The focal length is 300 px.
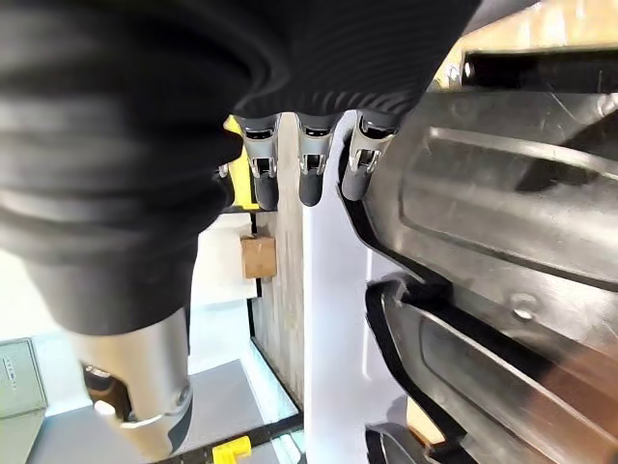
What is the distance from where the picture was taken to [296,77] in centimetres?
6.5

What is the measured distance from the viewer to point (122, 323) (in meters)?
0.062

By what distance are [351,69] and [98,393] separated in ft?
0.300

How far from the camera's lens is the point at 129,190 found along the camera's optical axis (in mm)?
50

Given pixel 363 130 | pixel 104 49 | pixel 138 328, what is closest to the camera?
pixel 104 49

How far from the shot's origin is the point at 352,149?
13.7 centimetres

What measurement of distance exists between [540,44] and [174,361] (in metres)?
0.202

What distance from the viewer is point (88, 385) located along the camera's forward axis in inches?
2.70

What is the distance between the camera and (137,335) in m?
0.064

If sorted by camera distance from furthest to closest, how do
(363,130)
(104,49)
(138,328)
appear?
(363,130)
(138,328)
(104,49)

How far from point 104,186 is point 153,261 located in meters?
0.017

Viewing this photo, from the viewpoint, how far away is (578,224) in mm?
139

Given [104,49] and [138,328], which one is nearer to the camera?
[104,49]

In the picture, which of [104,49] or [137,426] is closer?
[104,49]

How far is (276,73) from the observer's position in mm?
61

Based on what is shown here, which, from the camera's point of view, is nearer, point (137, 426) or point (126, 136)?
point (126, 136)

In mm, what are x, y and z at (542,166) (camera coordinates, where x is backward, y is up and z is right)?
(-149, 39, 122)

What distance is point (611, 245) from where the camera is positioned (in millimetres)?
129

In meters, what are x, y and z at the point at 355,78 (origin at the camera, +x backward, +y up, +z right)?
(-0.069, 0.038, 0.014)

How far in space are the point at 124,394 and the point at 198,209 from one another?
0.046 metres

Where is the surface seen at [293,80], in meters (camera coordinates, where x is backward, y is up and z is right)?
(-0.066, 0.036, 0.000)
